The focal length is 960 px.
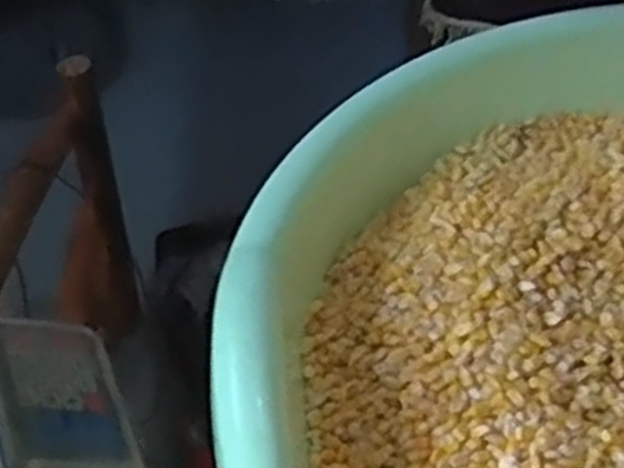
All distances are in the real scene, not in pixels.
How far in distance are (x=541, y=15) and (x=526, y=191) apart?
14.9cm

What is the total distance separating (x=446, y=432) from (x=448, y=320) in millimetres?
76

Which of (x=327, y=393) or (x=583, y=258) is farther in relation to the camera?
(x=583, y=258)

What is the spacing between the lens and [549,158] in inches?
27.52

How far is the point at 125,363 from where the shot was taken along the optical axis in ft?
4.127

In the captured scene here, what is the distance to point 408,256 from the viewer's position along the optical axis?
0.615m

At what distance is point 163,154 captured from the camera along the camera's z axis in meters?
1.449

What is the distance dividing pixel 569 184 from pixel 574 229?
0.126ft

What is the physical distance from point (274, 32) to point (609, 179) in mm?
757

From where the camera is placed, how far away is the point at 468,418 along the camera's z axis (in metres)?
0.529

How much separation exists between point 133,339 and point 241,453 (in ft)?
2.742

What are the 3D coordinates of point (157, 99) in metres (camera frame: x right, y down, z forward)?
(-0.237, -0.205, 1.460)

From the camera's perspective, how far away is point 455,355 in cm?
55.7

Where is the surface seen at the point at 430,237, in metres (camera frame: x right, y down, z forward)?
(0.076, 0.003, 0.624)

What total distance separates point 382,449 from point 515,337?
4.22 inches

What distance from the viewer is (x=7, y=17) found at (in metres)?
1.505

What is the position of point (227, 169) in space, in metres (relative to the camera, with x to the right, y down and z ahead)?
(-0.125, -0.094, 1.413)

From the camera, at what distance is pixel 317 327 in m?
0.596

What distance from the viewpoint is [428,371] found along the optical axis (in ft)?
1.820
